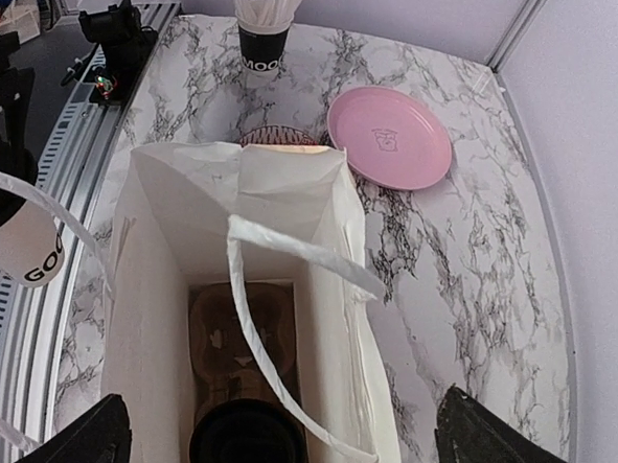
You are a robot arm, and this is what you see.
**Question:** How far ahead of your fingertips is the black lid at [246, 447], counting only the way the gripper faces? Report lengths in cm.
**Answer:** Approx. 8.0 centimetres.

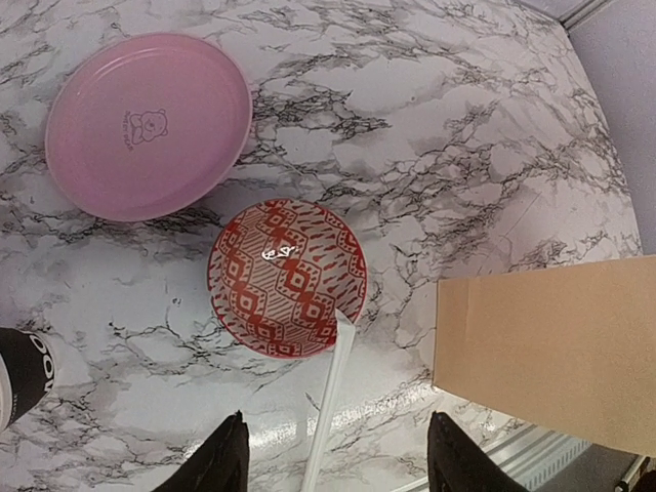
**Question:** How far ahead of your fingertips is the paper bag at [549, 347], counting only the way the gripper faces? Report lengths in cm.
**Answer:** Approx. 9.0 centimetres.

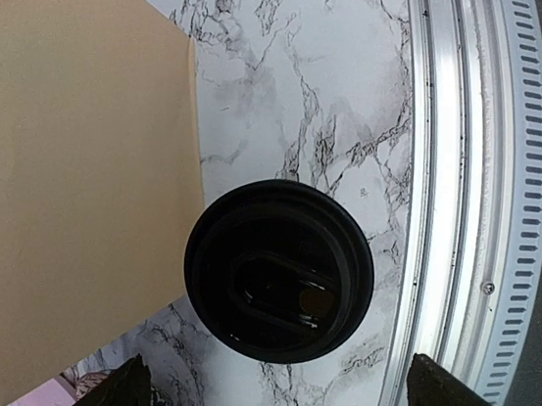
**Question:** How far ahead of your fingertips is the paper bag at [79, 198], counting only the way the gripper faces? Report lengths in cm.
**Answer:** Approx. 6.3 centimetres.

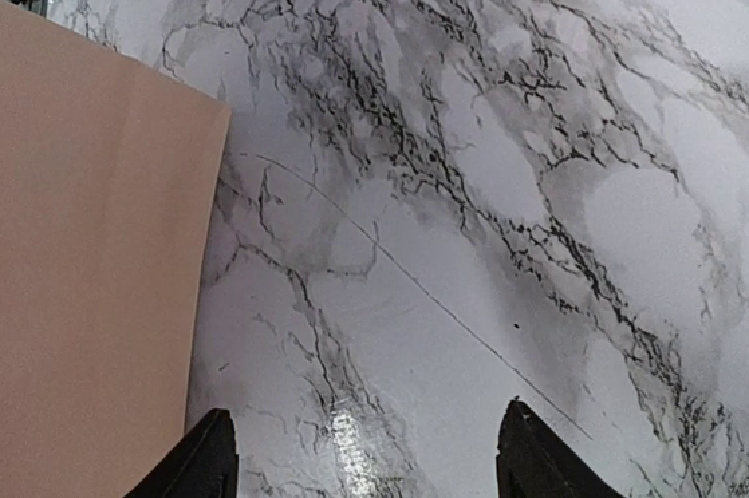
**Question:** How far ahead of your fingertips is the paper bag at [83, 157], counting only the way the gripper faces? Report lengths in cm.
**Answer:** Approx. 7.8 centimetres.

